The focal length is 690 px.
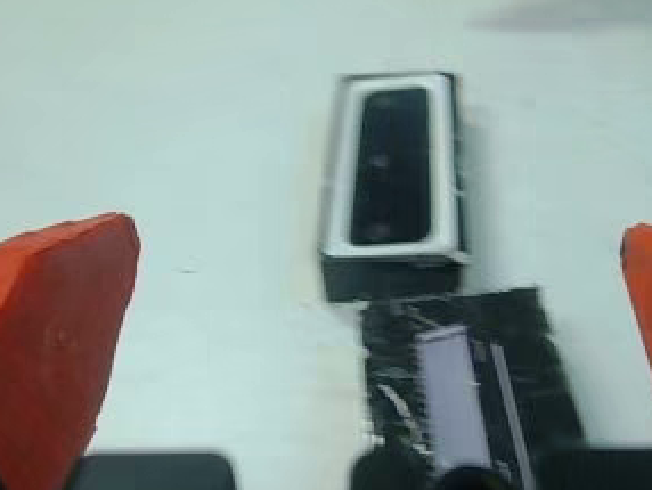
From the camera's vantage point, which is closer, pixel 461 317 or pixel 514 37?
pixel 461 317

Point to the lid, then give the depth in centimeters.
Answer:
(461, 388), 17.2 centimeters

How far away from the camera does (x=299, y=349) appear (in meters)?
0.22

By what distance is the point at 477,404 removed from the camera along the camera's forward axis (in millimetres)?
169

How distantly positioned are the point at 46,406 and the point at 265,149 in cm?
21.3

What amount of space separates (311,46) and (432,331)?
0.21 meters

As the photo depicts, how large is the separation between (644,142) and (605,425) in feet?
0.45

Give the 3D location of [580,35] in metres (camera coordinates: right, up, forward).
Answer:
(0.126, 0.103, 0.339)

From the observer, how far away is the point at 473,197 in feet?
0.86

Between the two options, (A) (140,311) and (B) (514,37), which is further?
(B) (514,37)

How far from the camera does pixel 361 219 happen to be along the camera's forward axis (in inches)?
8.96

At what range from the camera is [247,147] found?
30.2cm

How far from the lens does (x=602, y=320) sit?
21.3cm

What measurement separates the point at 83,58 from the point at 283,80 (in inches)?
4.26

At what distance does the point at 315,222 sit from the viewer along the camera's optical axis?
26.1 centimetres

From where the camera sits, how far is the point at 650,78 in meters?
0.31

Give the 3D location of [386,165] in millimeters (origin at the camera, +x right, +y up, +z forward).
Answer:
(22, 28, 246)
